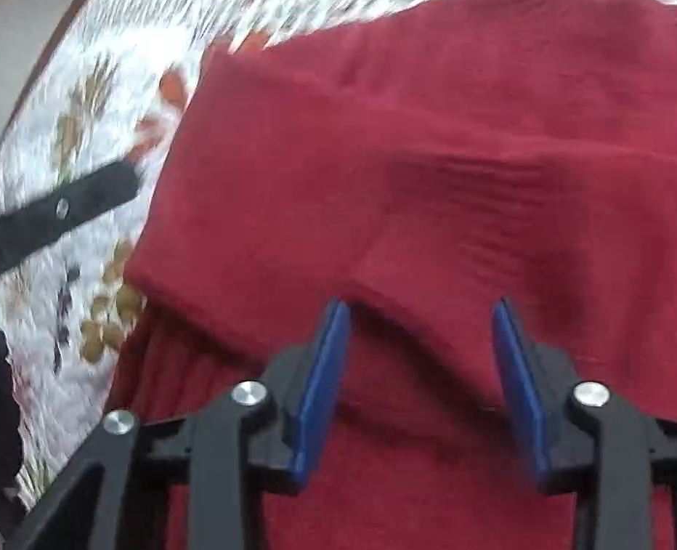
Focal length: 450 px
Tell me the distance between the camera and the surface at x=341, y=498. about 187 mm
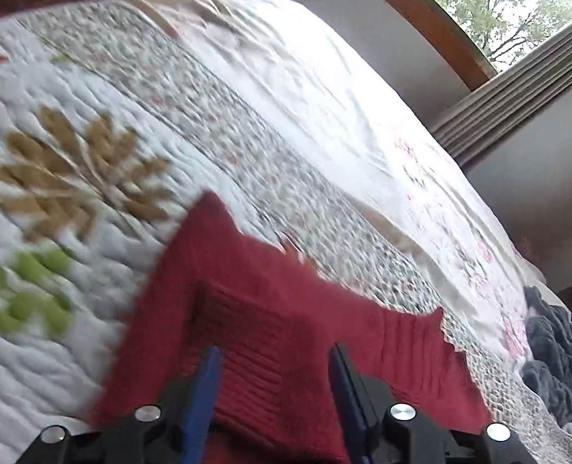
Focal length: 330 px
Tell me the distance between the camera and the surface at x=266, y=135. about 411 mm
